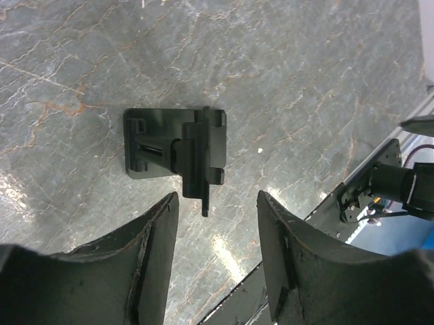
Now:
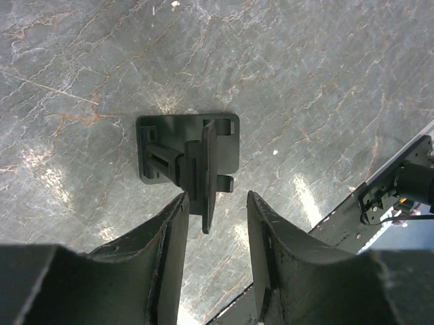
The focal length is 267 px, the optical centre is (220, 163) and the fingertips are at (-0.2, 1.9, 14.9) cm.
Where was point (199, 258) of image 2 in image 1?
[186, 258]
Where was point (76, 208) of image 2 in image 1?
[57, 204]
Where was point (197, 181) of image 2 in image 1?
[195, 163]
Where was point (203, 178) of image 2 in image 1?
[203, 158]
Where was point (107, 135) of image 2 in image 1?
[93, 127]
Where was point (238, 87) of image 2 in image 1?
[224, 84]
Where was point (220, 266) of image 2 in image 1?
[206, 266]
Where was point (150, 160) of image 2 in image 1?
[138, 152]
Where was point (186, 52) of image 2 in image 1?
[175, 47]
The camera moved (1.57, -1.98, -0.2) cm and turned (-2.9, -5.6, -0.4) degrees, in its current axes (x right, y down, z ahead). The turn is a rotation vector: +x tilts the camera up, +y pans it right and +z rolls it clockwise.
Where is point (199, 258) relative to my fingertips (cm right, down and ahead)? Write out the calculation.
In image 1: (186, 258)
Lens distortion: small
With the camera's turn undone = (186, 258) rotated by (2.9, 5.6, 0.4) degrees = (212, 242)
Parallax in y = 242 - 258 = -16 px
Pixels from centre = 242 - 163 = 79 px
Depth = (focal length × move down - pixels from centre × move ahead) / parallax = (267 × (-1.98) - 79 × (-0.2)) / (-16) = (-528.66 - (-15.8)) / (-16) = -512.86 / (-16) = 32.1 cm
Right of the camera = (x - centre x) × depth / focal length = (199 - 220) × 32.1 / 267 = -2.5 cm
Down from the camera = (y - centre y) × depth / focal length = (258 - 163) × 32.1 / 267 = 11.4 cm
From the fingertips = (right, down, depth) - fingertips = (-2.5, 11.4, 32.1) - (-0.2, 1.9, 14.9) = (-2.3, 9.5, 17.2) cm
Would closing now pinch that exact spot? no
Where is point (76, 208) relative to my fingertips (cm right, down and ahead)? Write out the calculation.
In image 1: (57, 204)
Lens distortion: small
With the camera's turn undone = (57, 204) rotated by (2.9, 5.6, 0.4) degrees = (92, 188)
Parallax in y = 188 - 208 = -20 px
Pixels from centre = 188 - 163 = 25 px
Depth = (focal length × move down - pixels from centre × move ahead) / parallax = (267 × (-1.98) - 25 × (-0.2)) / (-20) = (-528.66 - (-5)) / (-20) = -523.66 / (-20) = 26.2 cm
Right of the camera ≈ -14.3 cm
Down from the camera ≈ 4.5 cm
From the fingertips = (right, down, depth) - fingertips = (-14.3, 4.5, 26.2) - (-0.2, 1.9, 14.9) = (-14.1, 2.6, 11.3) cm
Would closing now pinch that exact spot? no
